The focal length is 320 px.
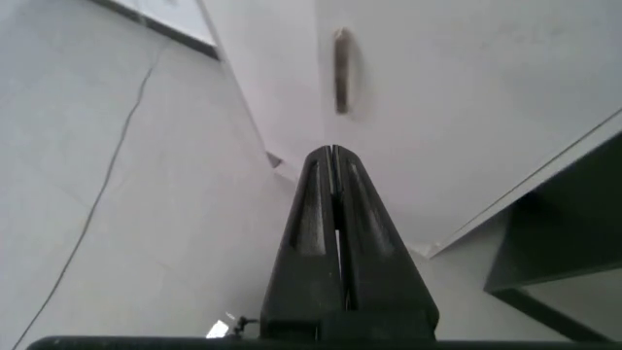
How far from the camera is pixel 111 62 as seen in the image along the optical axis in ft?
4.339

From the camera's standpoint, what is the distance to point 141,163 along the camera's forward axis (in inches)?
43.66

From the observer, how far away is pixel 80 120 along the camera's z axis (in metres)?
1.240

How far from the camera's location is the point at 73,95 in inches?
51.08

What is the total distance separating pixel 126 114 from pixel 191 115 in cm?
28.1

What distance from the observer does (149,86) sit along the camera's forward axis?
1243mm

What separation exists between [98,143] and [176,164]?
1.182 feet

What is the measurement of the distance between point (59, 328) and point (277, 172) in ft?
2.680

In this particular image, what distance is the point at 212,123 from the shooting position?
1.121 meters

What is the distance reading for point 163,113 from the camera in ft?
3.869

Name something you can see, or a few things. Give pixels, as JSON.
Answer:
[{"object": "cabinet door", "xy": [466, 117]}]

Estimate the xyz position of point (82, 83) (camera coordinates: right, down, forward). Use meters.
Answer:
(-0.950, -0.377, 1.318)

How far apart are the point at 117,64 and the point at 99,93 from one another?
144 mm

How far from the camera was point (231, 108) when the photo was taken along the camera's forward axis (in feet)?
3.691

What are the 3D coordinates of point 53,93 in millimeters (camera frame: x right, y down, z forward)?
(-1069, -333, 1318)
